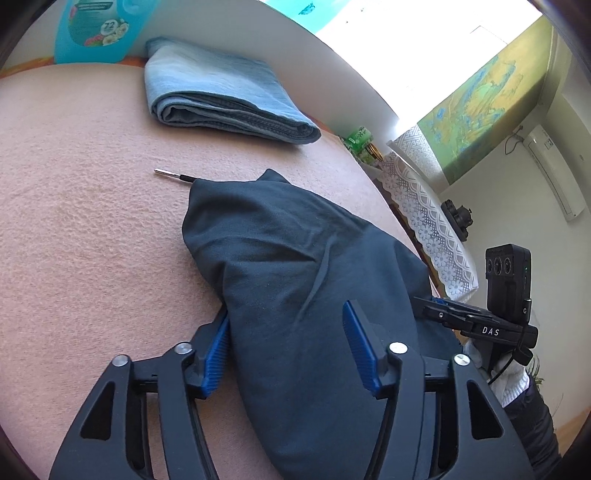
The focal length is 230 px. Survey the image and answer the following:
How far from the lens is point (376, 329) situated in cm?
8.9

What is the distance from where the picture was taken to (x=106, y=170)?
0.371 feet

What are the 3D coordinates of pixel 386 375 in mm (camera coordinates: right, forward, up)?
(33, 65, -46)

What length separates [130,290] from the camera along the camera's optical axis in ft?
0.309

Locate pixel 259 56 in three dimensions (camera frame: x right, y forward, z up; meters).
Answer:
(-0.065, 0.341, 0.382)

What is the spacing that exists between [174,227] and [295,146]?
0.253 metres

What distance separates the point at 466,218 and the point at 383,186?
50.5 cm

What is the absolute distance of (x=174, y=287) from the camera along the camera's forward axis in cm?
11.2

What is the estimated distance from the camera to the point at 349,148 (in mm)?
611

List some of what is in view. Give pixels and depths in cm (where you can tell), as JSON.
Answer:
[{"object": "metal-tipped drawstring", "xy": [174, 175], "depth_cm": 15.0}, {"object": "pink blanket", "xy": [74, 221]}, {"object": "blue detergent bottle", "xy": [99, 28]}, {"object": "dark pants", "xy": [296, 281], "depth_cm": 12.2}]

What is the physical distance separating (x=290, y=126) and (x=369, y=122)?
530 mm

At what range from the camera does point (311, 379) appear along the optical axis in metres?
0.099

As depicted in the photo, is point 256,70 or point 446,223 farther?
point 446,223

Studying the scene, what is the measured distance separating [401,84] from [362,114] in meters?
0.177

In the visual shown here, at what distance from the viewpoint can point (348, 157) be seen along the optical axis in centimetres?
50.3

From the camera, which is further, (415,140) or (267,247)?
(415,140)

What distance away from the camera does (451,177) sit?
1.483 metres

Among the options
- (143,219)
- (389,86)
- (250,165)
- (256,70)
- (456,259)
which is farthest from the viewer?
(456,259)
